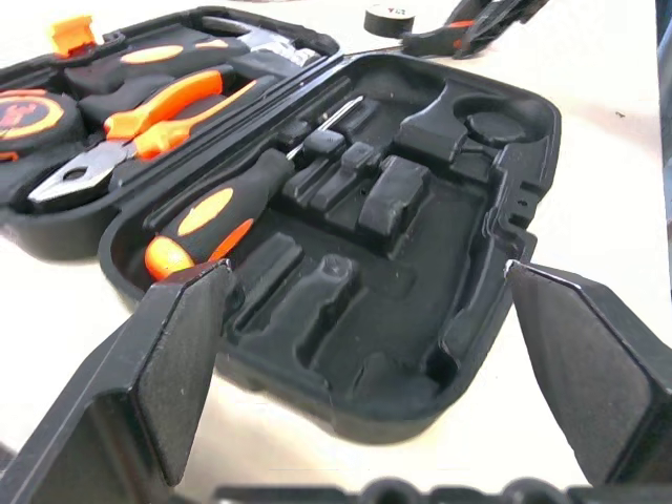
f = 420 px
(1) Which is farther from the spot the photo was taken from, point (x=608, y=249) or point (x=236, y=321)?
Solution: Point (x=608, y=249), by depth.
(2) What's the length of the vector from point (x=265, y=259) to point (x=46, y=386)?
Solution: Just about 0.086 m.
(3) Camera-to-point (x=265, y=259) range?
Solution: Looks like 0.167 m.
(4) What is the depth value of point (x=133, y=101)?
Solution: Approximately 0.223 m.
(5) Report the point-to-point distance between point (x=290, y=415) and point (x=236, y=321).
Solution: It comes to 0.037 m.
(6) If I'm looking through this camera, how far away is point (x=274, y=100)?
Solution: Somewhere near 0.232 m.
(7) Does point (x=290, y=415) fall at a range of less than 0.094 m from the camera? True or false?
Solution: False
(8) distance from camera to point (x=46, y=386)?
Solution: Point (x=46, y=386) sits about 0.141 m away.
